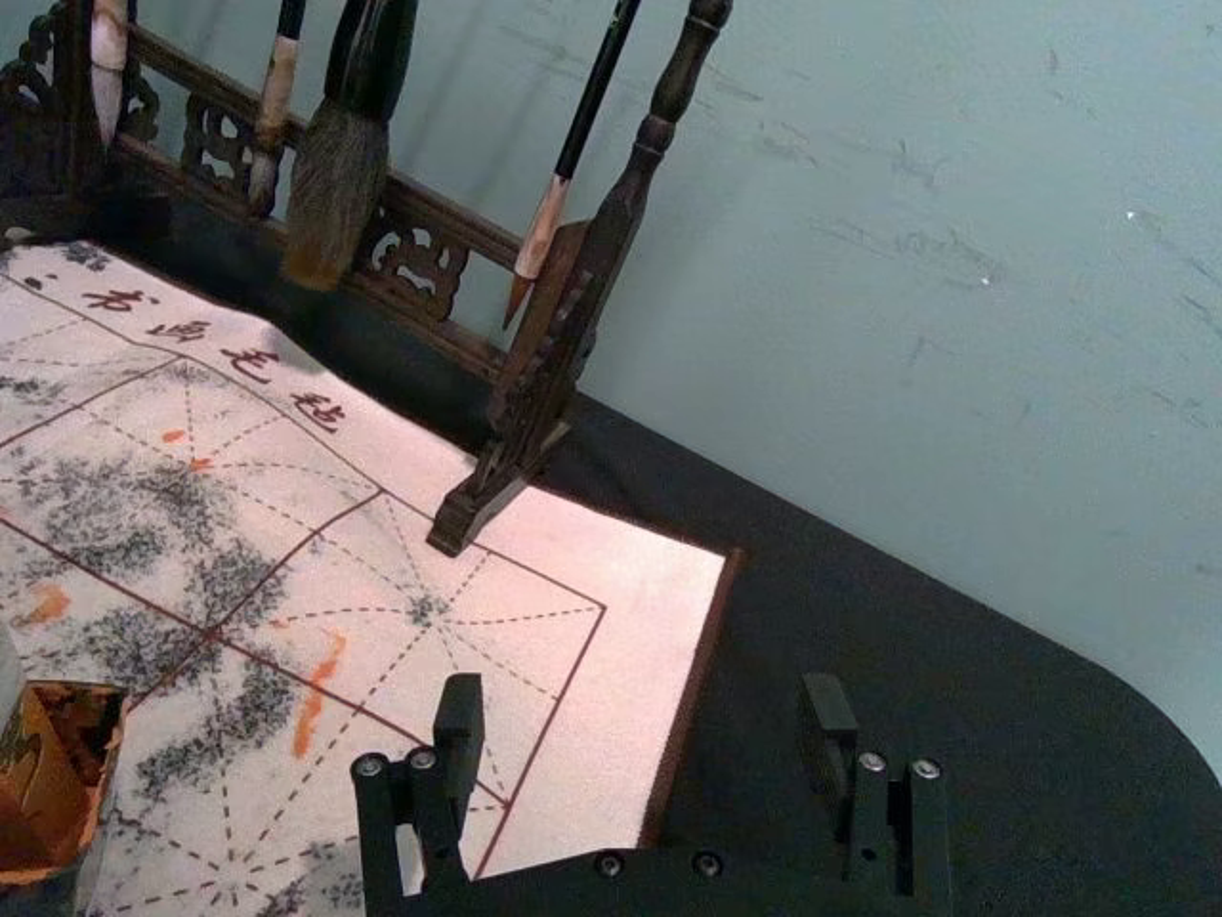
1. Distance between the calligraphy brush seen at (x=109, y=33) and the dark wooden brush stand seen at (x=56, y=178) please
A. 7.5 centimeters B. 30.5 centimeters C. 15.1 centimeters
A
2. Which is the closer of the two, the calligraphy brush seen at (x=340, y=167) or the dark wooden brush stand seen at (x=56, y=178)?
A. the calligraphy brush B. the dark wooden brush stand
A
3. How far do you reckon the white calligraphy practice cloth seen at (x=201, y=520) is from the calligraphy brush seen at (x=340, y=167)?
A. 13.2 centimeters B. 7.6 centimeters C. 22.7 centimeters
A
